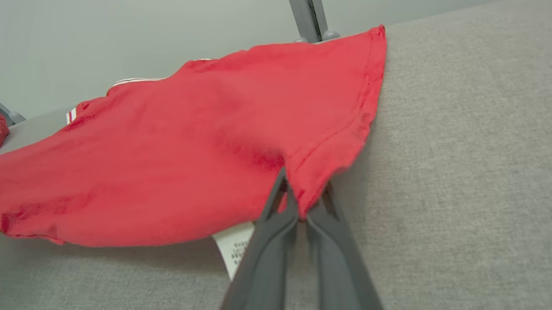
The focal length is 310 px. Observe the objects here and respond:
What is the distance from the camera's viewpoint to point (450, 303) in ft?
0.448

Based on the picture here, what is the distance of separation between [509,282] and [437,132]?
10.5 centimetres

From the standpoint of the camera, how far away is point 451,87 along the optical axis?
0.230m

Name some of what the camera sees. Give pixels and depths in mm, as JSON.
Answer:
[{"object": "garment", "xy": [158, 148], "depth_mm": 261}]

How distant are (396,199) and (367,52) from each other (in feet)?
0.584

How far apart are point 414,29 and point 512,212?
24.5cm

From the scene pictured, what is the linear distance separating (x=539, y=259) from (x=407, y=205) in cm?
6.9

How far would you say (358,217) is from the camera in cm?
18.1

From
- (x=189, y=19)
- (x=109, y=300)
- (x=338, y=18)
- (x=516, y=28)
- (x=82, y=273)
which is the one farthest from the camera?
(x=189, y=19)

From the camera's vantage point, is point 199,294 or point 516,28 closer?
point 199,294

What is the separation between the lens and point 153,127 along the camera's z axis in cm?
28.9

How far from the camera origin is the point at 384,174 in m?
0.194

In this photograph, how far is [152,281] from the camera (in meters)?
0.207

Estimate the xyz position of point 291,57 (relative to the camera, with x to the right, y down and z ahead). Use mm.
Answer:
(17, -106, 326)

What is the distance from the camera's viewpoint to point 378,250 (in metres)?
0.165

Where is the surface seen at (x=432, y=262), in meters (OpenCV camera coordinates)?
(0.082, 0.057, 0.151)

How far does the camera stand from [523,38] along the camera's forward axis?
0.805 feet

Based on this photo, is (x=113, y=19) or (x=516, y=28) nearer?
(x=516, y=28)
